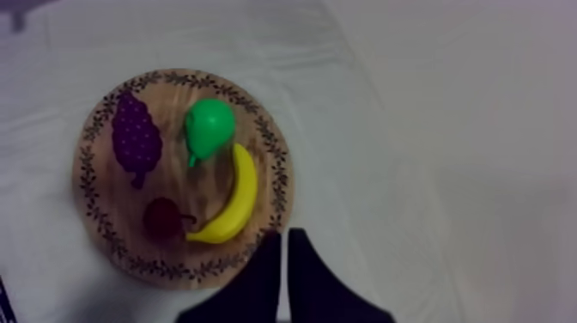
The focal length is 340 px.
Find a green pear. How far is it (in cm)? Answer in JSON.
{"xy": [208, 125], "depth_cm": 40.6}
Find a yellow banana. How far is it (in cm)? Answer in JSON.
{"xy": [234, 199], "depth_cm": 41.2}
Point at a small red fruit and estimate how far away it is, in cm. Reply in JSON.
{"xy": [162, 216], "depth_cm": 35.6}
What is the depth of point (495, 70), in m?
0.468
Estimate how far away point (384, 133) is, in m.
0.599
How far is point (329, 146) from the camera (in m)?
0.537
